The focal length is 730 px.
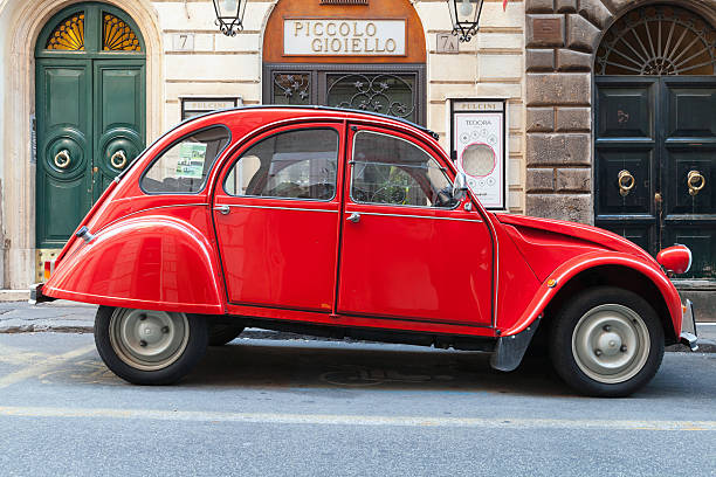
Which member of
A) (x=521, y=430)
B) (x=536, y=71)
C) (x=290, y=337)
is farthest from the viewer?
(x=536, y=71)

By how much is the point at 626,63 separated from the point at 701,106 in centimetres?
124

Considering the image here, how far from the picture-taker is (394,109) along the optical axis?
10945 millimetres

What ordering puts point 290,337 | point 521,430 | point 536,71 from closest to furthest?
point 521,430
point 290,337
point 536,71

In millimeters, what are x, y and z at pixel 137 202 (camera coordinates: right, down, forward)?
(-1574, -255, 5211)

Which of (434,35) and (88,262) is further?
(434,35)

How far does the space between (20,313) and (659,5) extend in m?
9.70

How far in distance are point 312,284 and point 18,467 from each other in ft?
7.43

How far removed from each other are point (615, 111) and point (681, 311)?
613 centimetres

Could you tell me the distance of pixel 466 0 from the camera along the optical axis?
1024cm

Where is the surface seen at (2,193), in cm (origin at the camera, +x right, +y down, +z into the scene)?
(-521, -66, 1071)

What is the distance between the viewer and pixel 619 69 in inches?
421

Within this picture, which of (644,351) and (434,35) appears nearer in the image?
(644,351)

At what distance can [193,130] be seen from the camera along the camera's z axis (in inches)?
210

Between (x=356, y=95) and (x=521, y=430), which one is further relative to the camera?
(x=356, y=95)

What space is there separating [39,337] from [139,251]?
3.26m

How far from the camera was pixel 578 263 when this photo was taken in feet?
16.4

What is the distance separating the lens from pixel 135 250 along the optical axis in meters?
5.04

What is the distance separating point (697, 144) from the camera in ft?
34.6

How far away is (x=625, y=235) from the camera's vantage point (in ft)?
34.7

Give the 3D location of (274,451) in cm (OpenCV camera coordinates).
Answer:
(-42, 106, 363)

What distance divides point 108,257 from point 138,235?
262mm

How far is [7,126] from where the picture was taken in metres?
10.8
